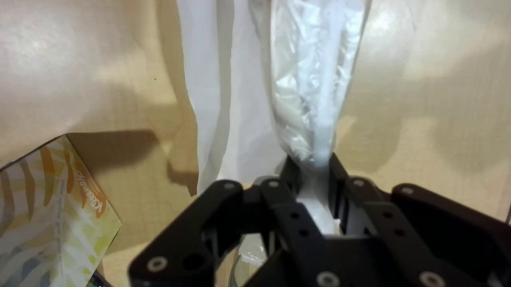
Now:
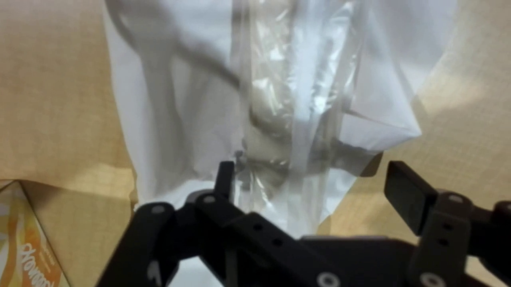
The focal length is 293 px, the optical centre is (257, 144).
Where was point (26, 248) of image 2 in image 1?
[78, 173]
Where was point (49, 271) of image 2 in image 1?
[97, 194]
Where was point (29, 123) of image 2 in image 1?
[62, 92]
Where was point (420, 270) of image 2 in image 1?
on the gripper
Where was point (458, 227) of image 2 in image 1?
on the gripper
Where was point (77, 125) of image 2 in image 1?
[86, 86]
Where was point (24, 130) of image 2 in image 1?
[60, 98]
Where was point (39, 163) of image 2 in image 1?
[73, 118]
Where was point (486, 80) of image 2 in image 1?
out of view
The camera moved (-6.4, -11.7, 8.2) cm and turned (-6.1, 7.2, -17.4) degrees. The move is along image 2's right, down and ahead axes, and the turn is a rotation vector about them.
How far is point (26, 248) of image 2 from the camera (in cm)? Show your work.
Same point in image 1: (78, 173)
Lens distortion: small
Corrected for the turn = (78, 173) rotated by (6.1, -7.2, 17.4) degrees = (27, 77)
Shift in y = 77 − 248 = -171 px
Pixels from centre = 77 − 144 = -67 px
Depth = (focal length × move down − pixels from centre × move ahead) / shift = (293 × (-11.7) − (-67) × 8.2) / (-171) = (-3428.1 − (-549.4)) / (-171) = -2878.7 / (-171) = 16.8 cm
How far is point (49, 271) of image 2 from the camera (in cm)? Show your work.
Same point in image 1: (97, 194)
Lens distortion: small
Corrected for the turn = (97, 194) rotated by (6.1, -7.2, 17.4) degrees = (43, 106)
Shift in y = 106 − 271 = -165 px
Pixels from centre = 106 − 144 = -38 px
Depth = (focal length × move down − pixels from centre × move ahead) / shift = (293 × (-11.7) − (-38) × 8.2) / (-165) = (-3428.1 − (-311.6)) / (-165) = -3116.5 / (-165) = 18.9 cm
